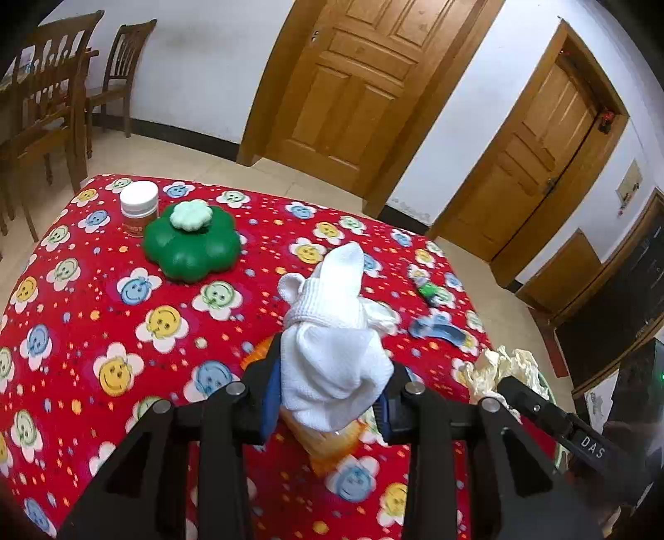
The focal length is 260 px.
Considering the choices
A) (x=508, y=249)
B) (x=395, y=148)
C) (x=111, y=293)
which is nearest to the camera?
(x=111, y=293)

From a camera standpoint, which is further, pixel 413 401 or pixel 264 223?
pixel 264 223

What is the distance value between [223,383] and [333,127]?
1.627m

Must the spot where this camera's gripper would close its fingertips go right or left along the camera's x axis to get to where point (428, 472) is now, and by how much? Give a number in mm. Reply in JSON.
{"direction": "right", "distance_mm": 23}

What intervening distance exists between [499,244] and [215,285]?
7.554 ft

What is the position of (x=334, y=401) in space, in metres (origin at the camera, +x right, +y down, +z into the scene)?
(0.002, 0.050, 0.092)

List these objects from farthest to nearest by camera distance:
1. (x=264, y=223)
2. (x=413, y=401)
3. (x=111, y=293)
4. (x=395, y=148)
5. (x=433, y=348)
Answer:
(x=395, y=148) > (x=264, y=223) > (x=433, y=348) > (x=111, y=293) > (x=413, y=401)

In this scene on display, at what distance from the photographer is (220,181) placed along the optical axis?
1.265 metres

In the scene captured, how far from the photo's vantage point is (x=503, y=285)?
5.971ft

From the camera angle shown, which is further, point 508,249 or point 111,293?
point 508,249

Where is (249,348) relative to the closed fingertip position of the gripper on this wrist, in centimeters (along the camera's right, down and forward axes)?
(-5.9, 2.0, 4.8)

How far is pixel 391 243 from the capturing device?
0.357 meters

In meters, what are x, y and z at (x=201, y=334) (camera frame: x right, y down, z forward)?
(-0.094, 0.044, 0.169)

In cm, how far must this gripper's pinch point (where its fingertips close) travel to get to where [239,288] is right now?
11.2

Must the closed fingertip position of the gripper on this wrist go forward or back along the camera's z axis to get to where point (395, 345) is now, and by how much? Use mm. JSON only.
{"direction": "forward", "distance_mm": 102}

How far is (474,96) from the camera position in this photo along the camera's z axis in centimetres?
96.8

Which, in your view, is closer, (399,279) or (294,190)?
(399,279)

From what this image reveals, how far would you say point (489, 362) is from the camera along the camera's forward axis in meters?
0.153

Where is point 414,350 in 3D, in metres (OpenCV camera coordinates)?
(0.085, 0.075, 0.237)

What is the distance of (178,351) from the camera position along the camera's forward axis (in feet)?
0.501

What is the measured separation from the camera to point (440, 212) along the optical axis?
1.514 meters

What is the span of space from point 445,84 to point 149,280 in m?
1.495

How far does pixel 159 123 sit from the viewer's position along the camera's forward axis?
1.246 metres

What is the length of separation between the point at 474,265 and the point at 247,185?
5.749 ft

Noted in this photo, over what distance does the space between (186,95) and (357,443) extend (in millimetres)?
1827

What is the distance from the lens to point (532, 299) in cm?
184.7

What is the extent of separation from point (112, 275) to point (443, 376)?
32.5cm
